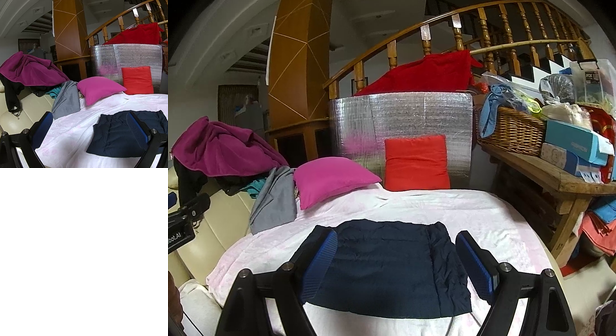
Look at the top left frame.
Q1. Looking at this photo, is the pale pink blanket at (67, 139) farther from the camera than the grey garment at (67, 100)?
A1. no

Q2. So how far away from us is the magenta fleece jacket at (31, 70) in this picture? Round it.
A2. about 0.63m

Q3. The surface at (23, 71) vs the cream leather sofa at (15, 118): is the first one nearer the camera?
A3. no

Q4. Give me the range from the camera to the magenta pillow at (99, 89). Round it.
A4. about 0.76m

Q5. What's nearer the camera in this picture, the surface at (163, 89) or the surface at (130, 23)?
A5. the surface at (163, 89)

Q6. Give me the depth of the surface at (61, 36). Round it.
A6. about 1.05m

